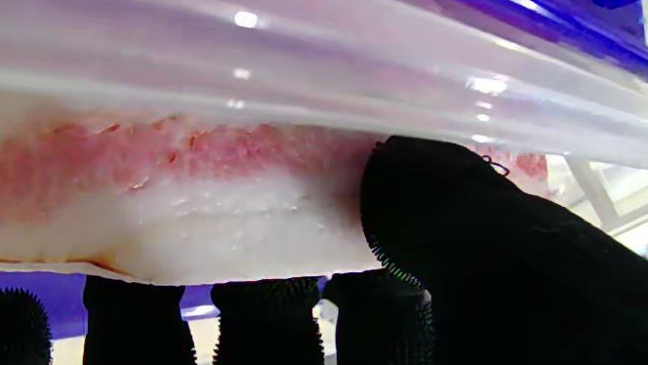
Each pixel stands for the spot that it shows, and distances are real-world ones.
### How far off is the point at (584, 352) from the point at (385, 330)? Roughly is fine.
roughly 5cm

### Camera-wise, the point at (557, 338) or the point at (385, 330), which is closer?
The point at (557, 338), by the look of it.

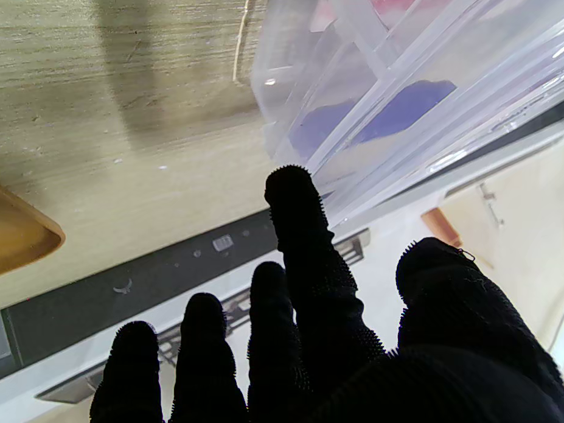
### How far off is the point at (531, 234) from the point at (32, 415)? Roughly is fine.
roughly 91cm

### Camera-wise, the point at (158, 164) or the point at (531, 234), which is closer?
The point at (158, 164), by the look of it.

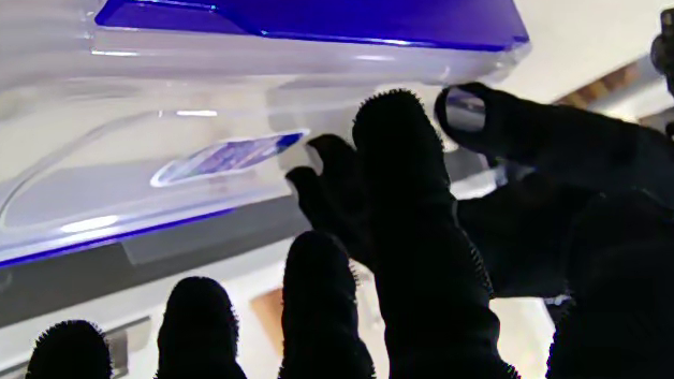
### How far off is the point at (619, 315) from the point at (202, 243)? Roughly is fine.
roughly 62cm

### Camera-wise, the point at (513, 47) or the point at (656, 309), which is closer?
The point at (656, 309), by the look of it.

